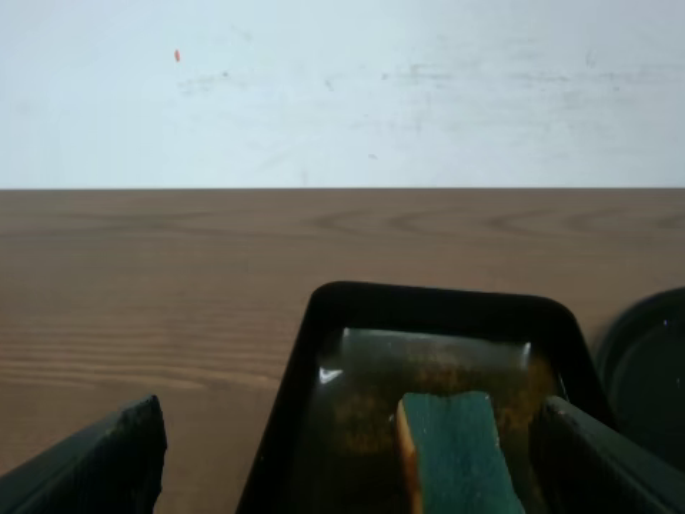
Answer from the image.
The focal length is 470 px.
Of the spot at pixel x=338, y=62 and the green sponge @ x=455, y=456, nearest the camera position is the green sponge @ x=455, y=456.
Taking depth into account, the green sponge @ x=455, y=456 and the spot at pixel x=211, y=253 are 32.3 centimetres apart.
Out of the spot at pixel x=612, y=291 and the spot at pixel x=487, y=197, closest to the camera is the spot at pixel x=612, y=291.
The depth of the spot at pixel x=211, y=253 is 47.4 centimetres.
